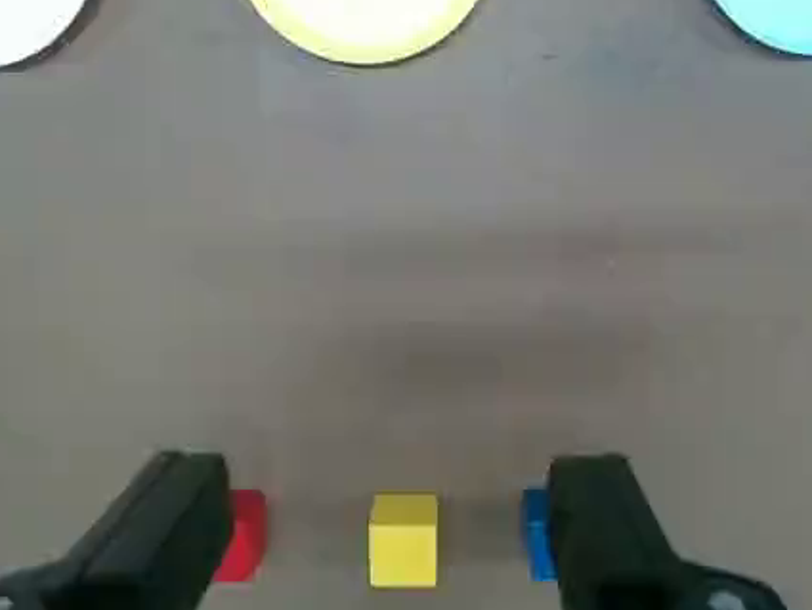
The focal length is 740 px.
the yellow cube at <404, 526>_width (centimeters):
4.9
